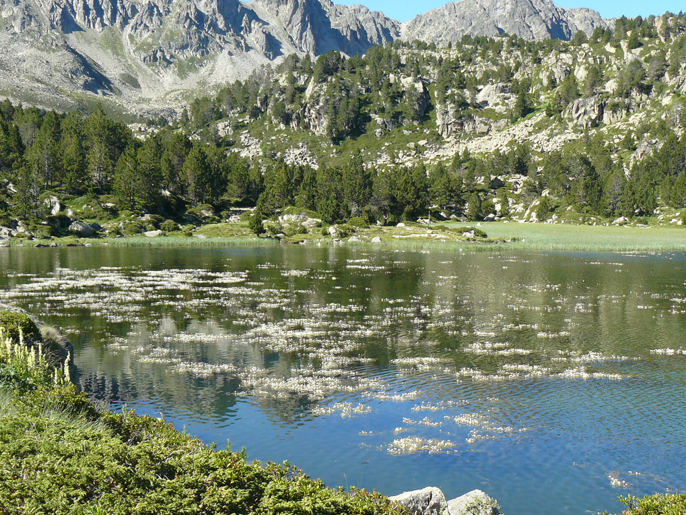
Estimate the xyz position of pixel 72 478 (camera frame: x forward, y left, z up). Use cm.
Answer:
(943, 457, -376)

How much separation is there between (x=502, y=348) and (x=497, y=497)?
63.5 ft

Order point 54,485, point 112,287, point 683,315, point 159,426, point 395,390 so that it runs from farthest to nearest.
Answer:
1. point 112,287
2. point 683,315
3. point 395,390
4. point 159,426
5. point 54,485

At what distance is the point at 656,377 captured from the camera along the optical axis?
28.3 metres

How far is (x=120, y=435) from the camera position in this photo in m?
16.0

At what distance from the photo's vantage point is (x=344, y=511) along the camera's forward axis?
1102 cm

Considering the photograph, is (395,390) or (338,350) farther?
(338,350)

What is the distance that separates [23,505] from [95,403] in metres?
17.1

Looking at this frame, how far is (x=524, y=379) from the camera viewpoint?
28441mm

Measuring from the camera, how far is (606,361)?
31584mm

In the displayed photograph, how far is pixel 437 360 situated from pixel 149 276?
52249 mm

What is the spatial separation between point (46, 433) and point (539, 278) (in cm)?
6593

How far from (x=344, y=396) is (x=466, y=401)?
594 centimetres

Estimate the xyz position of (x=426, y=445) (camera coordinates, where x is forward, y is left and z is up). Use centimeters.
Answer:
(2034, -321, -719)

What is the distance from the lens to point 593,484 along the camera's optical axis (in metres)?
17.1

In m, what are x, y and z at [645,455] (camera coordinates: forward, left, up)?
(19.07, -11.16, -7.30)

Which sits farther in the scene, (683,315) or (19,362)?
(683,315)

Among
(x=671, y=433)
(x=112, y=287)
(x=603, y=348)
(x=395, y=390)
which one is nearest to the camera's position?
(x=671, y=433)

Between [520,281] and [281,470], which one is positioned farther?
[520,281]

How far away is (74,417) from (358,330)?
25.4m

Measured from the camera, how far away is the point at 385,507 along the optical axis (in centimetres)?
1214

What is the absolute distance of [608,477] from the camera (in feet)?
57.3

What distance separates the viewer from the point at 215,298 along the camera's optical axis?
5552cm
